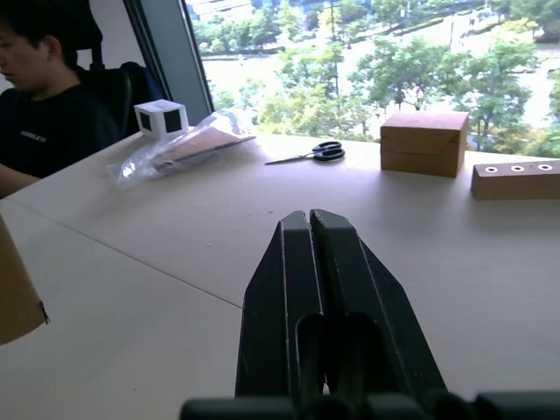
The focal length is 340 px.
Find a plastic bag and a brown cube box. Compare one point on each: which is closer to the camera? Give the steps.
Plastic bag: pixel (192, 144), depth: about 60.3 cm
Brown cube box: pixel (423, 143), depth: about 42.5 cm
Depths: 42.5 < 60.3
Answer: brown cube box
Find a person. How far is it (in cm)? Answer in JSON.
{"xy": [52, 96], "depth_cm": 86.3}
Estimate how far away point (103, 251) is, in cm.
45.3
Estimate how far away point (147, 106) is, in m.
0.68
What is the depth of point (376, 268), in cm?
6.9
